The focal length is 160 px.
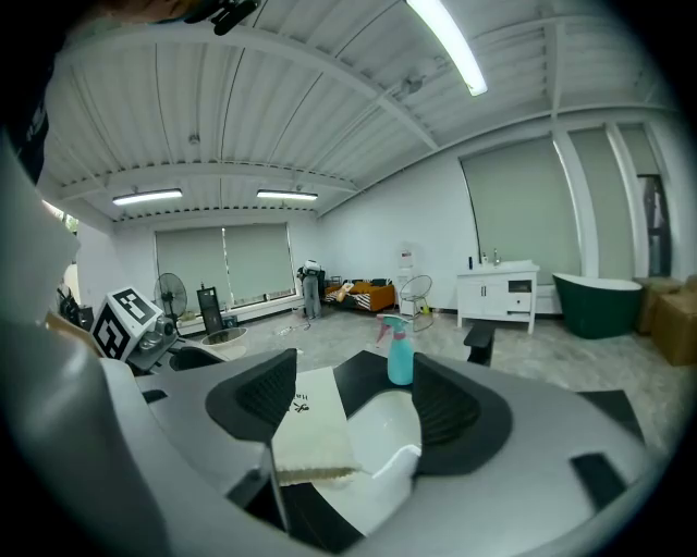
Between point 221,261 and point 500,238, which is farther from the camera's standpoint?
point 221,261

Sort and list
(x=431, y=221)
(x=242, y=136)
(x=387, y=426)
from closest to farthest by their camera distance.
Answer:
(x=387, y=426) < (x=242, y=136) < (x=431, y=221)

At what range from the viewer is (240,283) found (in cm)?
382.0

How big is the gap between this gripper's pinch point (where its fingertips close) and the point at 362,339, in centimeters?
230.3

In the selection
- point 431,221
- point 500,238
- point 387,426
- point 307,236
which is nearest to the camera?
point 387,426

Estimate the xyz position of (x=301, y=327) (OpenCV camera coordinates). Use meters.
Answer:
(-0.965, 1.032, 3.045)

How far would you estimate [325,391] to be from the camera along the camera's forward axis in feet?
1.149

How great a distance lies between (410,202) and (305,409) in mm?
3189

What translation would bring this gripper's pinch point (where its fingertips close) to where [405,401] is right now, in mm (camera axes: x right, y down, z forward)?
(143, 263, 232)

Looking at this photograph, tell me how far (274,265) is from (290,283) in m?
0.681

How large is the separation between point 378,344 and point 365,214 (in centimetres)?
276.4

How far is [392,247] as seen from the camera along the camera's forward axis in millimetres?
3207

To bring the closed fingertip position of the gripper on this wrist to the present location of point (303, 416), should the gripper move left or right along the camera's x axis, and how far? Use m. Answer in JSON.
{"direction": "left", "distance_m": 0.088}

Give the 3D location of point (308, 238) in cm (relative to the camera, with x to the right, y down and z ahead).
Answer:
(-129.0, -111.2, 490.2)

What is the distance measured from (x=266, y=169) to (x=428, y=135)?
2489 millimetres

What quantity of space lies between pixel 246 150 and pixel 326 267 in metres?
3.707

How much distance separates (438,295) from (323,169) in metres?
3.013

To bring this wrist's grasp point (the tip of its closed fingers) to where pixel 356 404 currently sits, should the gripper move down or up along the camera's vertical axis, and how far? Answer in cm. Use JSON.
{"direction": "down", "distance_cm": 26.4}

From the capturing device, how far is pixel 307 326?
3.062 m

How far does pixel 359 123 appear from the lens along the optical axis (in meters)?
1.666

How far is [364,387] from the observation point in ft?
1.308

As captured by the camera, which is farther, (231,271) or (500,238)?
(231,271)

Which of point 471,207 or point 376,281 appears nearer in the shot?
point 471,207

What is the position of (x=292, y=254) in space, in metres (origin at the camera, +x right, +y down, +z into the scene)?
(-1.699, -0.611, 4.621)

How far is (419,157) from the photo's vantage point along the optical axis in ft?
7.338

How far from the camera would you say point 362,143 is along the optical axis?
81.56 inches

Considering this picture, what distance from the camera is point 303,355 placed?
1.999 meters
